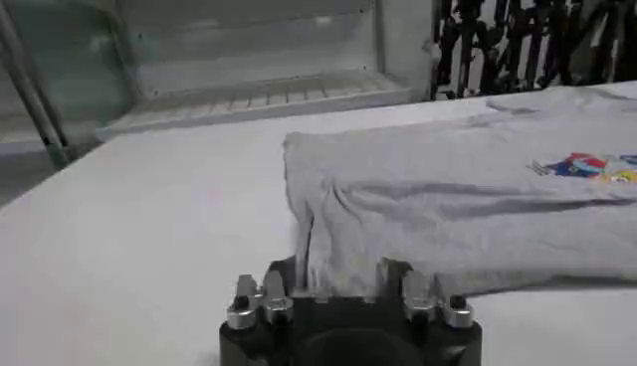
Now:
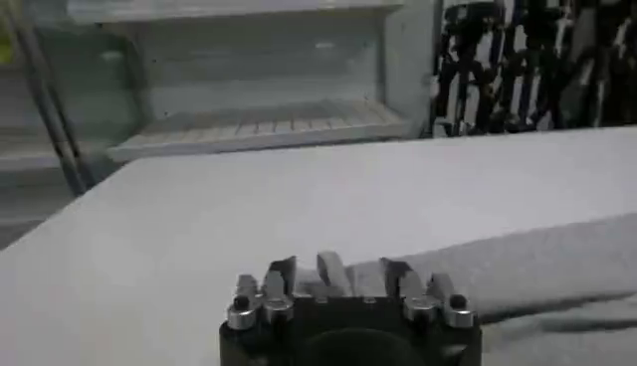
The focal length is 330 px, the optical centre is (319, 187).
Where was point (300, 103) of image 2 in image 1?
[295, 77]
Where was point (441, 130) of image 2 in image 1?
[444, 98]
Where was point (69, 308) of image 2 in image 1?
[27, 291]
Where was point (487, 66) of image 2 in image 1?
[492, 25]
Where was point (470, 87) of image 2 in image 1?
[474, 49]
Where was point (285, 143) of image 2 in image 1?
[280, 117]
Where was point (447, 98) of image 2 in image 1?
[450, 64]
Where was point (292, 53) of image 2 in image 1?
[284, 22]
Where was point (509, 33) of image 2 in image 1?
out of view
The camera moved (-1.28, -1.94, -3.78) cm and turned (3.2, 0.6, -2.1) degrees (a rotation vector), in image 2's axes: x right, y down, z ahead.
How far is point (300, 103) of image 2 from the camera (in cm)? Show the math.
Match in image 1: (295, 77)
Lens distortion: small
With the camera's turn undone = (295, 77) rotated by (-3.2, -0.6, 2.1) degrees = (296, 96)
Shift in y = 96 - 103 = -7 px, too small to triangulate
Depth ≈ 131.4 cm
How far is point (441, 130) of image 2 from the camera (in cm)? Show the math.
Match in image 1: (444, 98)
Lens distortion: small
With the camera's turn undone = (444, 98) rotated by (-3.2, -0.6, 2.1) degrees = (441, 122)
Shift in y = 122 - 130 = -8 px, too small to triangulate
Depth ≈ 126.3 cm
